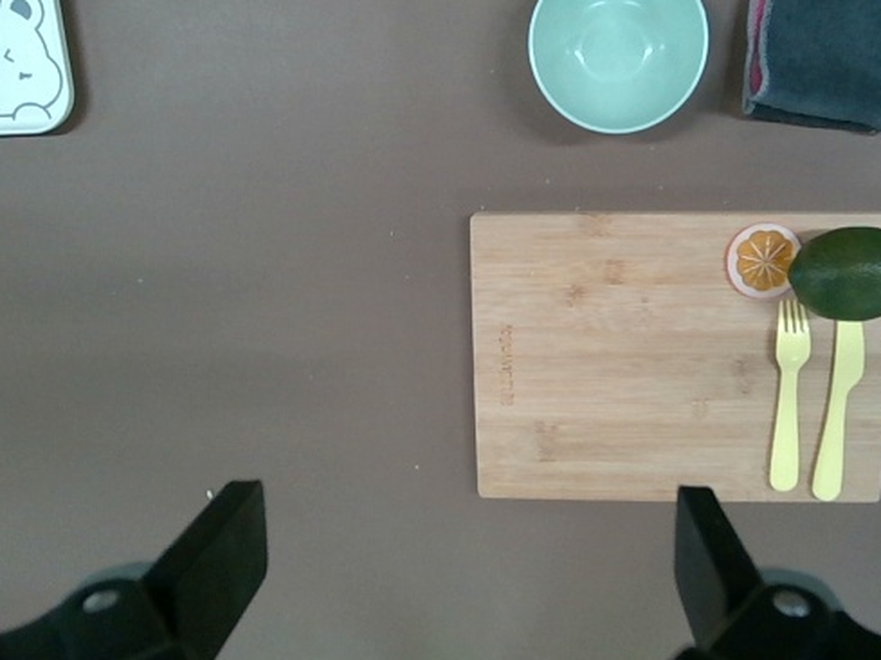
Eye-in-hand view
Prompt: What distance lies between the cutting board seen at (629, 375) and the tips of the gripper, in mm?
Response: Around 403 mm

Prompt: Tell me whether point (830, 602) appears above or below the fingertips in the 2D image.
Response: Below

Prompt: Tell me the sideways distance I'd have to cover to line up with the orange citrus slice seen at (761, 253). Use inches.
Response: Right by 7.6 in

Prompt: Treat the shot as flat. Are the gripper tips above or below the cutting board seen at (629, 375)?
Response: Below

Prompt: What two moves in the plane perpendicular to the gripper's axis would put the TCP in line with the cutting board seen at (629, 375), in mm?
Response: Right by 99 mm, down by 86 mm

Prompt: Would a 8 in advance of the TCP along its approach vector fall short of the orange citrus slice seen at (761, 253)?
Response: Yes

